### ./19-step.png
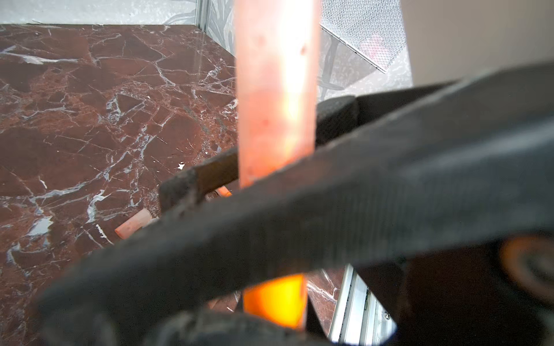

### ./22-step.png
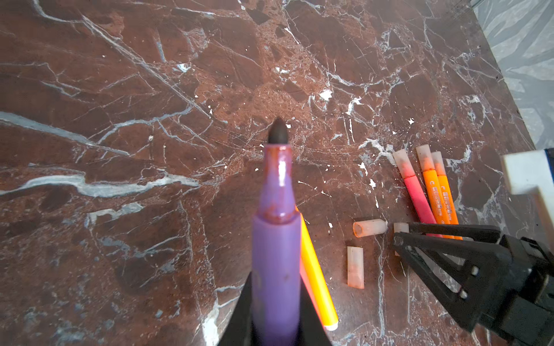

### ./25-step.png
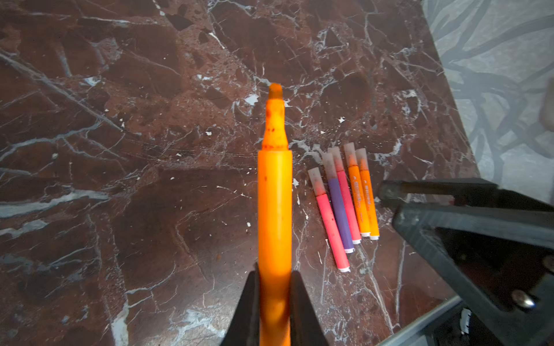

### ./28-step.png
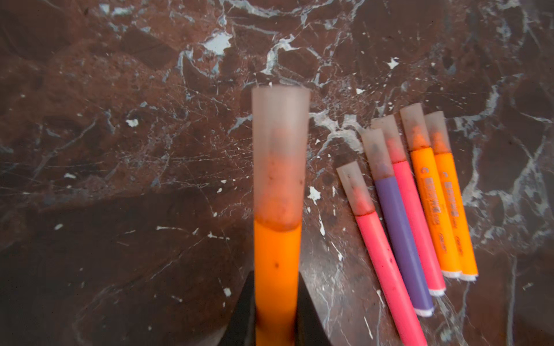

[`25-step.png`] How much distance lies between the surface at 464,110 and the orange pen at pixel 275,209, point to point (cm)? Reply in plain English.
Straight line: 73.2 cm.
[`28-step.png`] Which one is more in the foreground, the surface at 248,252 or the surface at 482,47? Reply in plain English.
The surface at 248,252 is nearer.
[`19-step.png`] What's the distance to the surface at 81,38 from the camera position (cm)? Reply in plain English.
Roughly 39.3 cm from the viewpoint.
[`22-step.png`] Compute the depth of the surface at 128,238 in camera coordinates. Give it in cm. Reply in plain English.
Approximately 14.8 cm.
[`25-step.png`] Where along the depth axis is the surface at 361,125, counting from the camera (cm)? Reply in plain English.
34.7 cm.
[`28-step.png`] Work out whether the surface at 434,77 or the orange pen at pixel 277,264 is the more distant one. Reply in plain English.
Looks like the surface at 434,77.
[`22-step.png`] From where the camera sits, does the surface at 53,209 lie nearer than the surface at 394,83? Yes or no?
yes
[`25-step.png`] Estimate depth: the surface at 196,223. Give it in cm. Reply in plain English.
Depth: 21.0 cm.
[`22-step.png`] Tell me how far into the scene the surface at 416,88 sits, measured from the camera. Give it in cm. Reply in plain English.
33.9 cm or so.
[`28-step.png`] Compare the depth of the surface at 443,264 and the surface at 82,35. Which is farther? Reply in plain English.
The farther one is the surface at 443,264.
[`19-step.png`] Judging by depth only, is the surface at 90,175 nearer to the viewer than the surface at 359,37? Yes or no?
yes
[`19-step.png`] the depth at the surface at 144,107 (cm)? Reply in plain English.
Roughly 35.7 cm.
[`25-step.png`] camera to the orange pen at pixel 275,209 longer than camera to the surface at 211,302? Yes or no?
no
